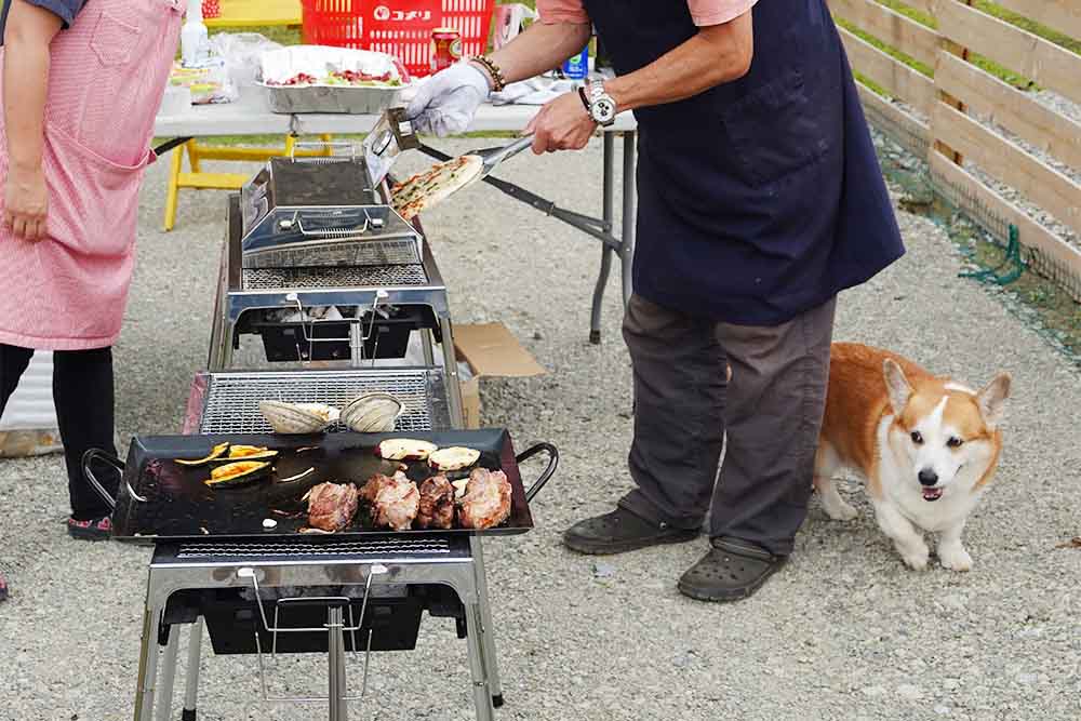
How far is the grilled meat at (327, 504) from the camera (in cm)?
228.5
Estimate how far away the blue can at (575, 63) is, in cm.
496.5
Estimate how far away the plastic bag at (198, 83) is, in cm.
453.5
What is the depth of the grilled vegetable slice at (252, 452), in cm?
252.1
